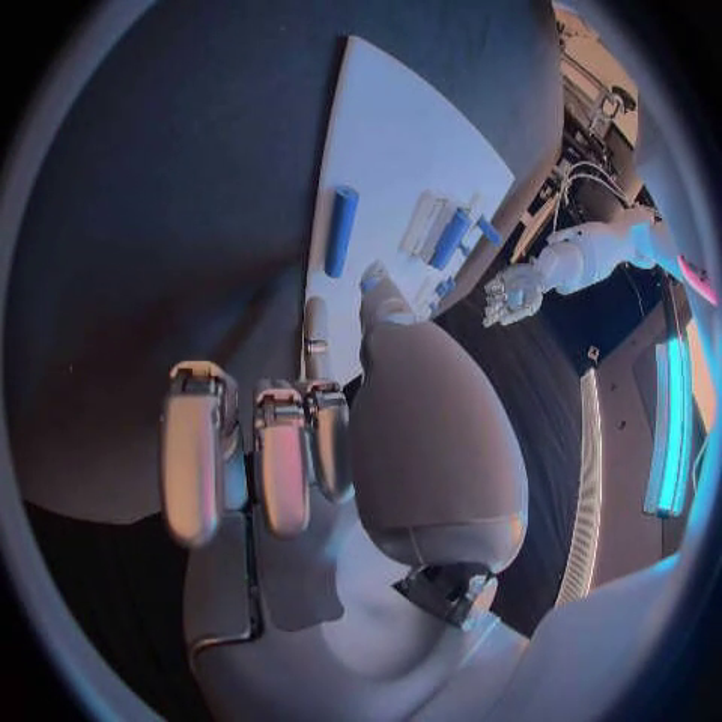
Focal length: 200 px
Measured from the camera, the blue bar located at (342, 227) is 11 cm away.
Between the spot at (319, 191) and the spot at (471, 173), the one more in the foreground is the spot at (319, 191).
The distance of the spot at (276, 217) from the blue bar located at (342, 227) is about 4 cm.
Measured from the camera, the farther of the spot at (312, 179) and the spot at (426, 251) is the spot at (426, 251).
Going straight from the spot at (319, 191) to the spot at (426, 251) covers 14 cm.
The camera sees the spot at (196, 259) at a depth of 8 cm.
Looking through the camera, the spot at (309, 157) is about 9 cm away.
